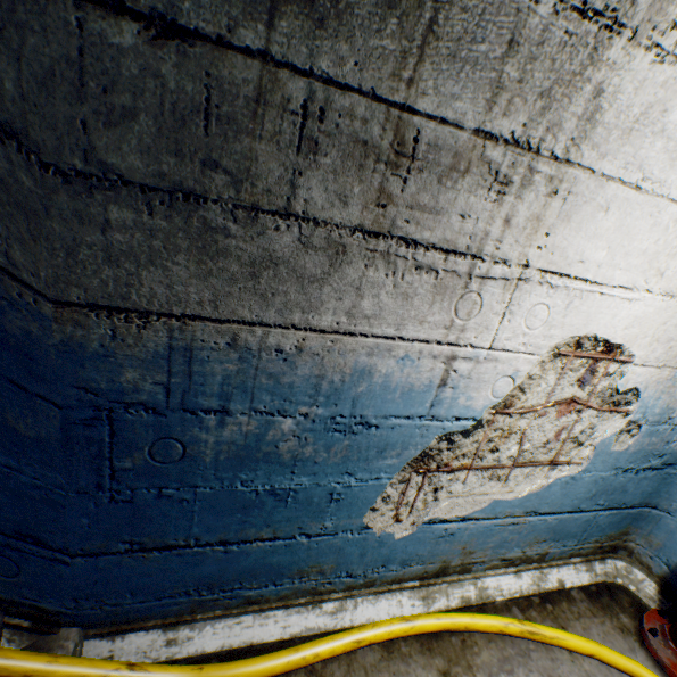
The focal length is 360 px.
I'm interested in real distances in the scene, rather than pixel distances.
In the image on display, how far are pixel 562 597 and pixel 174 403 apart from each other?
269cm

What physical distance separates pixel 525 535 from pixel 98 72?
2707 mm

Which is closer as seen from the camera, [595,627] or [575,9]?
[575,9]

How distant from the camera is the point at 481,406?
156 cm

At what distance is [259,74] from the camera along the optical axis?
85cm

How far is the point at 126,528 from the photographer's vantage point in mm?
1332

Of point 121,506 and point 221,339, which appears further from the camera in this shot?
point 121,506

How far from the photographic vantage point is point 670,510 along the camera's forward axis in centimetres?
236

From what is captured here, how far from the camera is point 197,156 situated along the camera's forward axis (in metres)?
0.90

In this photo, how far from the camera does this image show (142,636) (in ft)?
5.12

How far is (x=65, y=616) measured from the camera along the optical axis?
1436mm

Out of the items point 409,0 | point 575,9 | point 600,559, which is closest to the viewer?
point 409,0

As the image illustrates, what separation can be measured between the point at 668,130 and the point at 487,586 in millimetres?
2372

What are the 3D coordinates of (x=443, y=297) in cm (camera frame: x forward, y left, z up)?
(127, -36, 14)

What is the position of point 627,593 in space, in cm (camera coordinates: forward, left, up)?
(247, -196, -173)

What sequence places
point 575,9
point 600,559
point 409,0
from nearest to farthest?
point 409,0 < point 575,9 < point 600,559

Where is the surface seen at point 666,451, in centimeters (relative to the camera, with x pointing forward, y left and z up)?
(214, -193, -66)

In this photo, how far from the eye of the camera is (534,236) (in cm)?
126

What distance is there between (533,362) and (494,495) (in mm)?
783

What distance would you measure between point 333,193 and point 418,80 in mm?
347

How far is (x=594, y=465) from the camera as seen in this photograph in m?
2.00

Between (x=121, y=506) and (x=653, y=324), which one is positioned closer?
(x=121, y=506)

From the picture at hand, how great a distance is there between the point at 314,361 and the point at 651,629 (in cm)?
266
